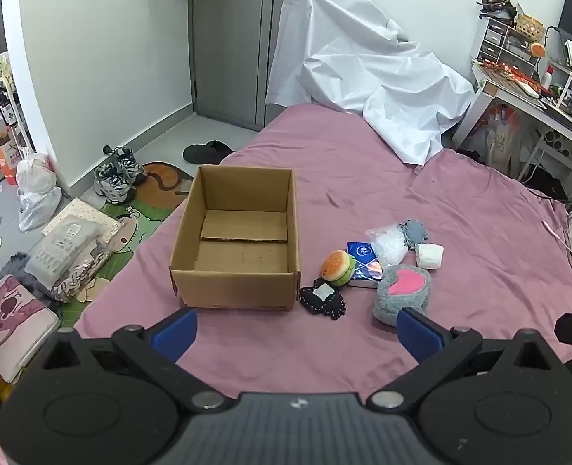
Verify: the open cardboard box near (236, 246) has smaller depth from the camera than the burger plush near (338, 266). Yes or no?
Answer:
no
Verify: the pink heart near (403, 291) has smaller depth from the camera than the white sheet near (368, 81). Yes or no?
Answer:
yes
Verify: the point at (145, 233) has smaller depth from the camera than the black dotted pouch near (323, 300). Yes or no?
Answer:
no
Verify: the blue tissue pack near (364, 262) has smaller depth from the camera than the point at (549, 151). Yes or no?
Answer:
yes
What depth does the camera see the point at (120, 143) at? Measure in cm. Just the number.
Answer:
133.2
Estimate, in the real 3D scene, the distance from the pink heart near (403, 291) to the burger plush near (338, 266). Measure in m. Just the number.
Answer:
0.098
